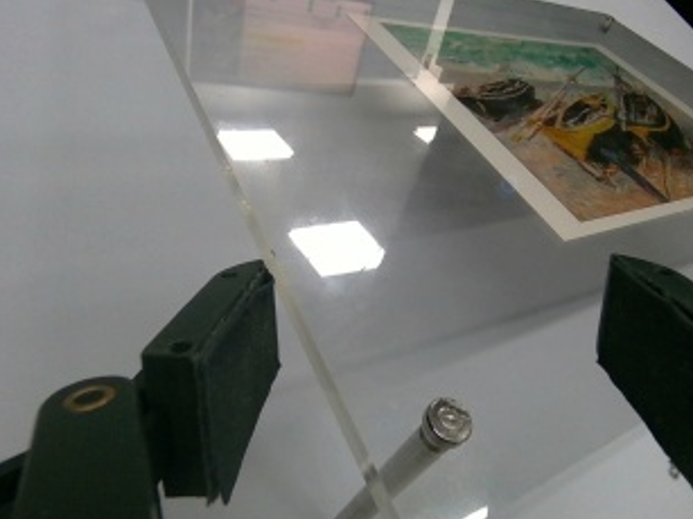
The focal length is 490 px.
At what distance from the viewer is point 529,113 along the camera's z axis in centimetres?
24.9

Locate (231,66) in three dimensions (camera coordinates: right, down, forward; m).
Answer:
(-0.048, -0.082, 0.212)

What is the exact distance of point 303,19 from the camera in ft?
0.816

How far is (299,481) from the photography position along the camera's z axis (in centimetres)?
13.0

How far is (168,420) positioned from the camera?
0.225 feet

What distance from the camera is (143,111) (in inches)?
8.16

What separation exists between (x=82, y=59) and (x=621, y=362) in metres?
0.229

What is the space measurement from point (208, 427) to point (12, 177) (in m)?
0.147

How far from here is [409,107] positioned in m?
0.230

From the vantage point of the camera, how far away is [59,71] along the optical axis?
206 mm

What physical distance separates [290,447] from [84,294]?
0.079 m

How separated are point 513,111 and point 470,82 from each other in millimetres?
30

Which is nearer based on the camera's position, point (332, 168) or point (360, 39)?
point (332, 168)

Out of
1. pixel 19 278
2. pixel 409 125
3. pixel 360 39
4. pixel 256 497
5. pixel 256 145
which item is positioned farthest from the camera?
pixel 360 39

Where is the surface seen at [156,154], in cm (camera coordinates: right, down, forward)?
(-7.3, -4.1, 19.6)

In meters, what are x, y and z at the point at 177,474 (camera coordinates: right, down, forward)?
(-0.023, 0.030, 0.070)

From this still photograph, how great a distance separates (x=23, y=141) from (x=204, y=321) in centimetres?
14.9

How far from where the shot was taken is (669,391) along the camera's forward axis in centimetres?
7.7

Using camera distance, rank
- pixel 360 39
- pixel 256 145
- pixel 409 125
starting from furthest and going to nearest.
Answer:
pixel 360 39
pixel 409 125
pixel 256 145

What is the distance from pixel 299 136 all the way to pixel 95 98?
0.272 feet

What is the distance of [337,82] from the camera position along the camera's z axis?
0.227 metres

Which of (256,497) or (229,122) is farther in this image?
(229,122)

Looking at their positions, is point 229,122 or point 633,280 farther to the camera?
point 229,122
